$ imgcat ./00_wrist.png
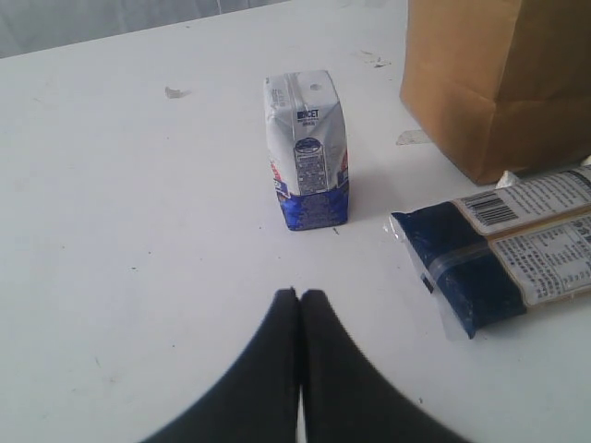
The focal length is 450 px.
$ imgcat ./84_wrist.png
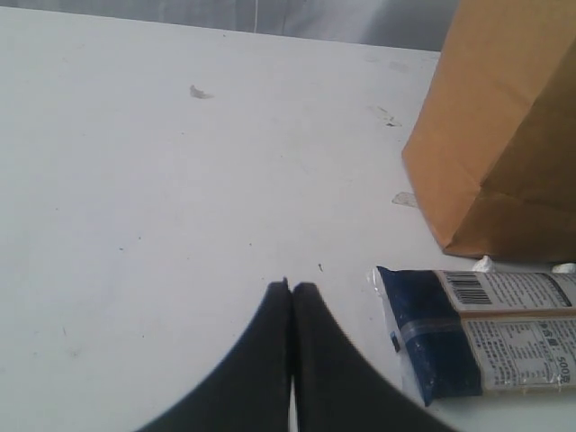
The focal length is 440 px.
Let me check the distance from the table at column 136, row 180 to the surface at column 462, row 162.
about 10 inches
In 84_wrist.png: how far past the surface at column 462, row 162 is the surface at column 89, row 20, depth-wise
about 12 inches
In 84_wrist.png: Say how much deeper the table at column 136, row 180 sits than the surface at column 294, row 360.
about 11 inches
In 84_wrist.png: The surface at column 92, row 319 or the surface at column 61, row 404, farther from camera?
the surface at column 92, row 319
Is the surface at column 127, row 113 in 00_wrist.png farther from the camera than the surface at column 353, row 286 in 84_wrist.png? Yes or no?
yes
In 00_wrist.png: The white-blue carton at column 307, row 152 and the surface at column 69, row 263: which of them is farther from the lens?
the surface at column 69, row 263
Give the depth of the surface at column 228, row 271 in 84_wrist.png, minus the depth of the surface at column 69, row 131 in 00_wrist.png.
-6 inches
